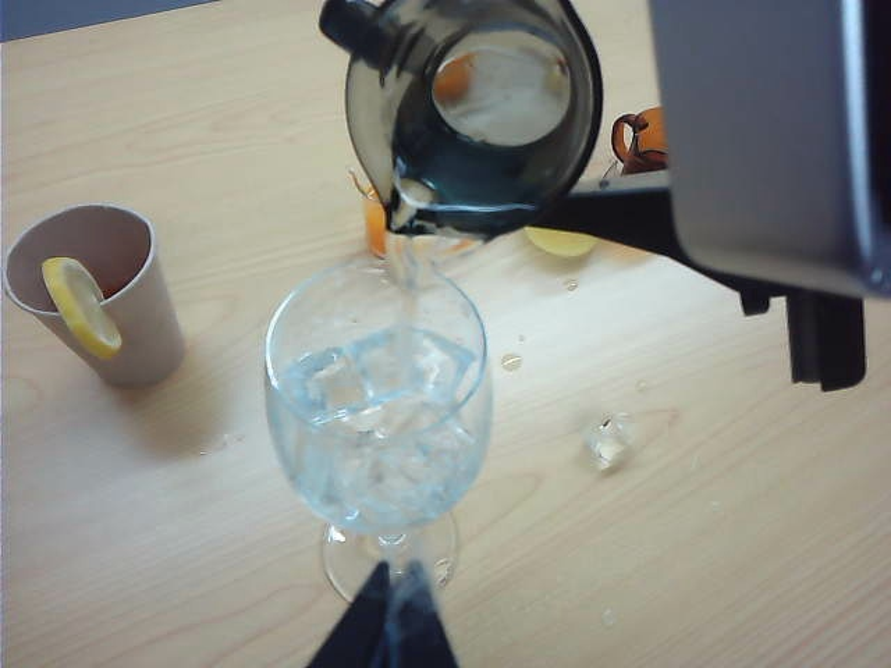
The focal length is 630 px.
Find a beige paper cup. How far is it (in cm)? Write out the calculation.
Pixel: (106, 237)
Opposite edges: (66, 209), (113, 383)
Size in the image = √((113 - 66)² + (383 - 209)²) = 180 px
True size ≈ 10.4 cm
Distance from the camera = focal length × true size / size in the image = 630 × 10.4 / 180 = 36.4 cm
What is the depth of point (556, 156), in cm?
15.3
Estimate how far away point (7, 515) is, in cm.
34.4
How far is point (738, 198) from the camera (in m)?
0.072
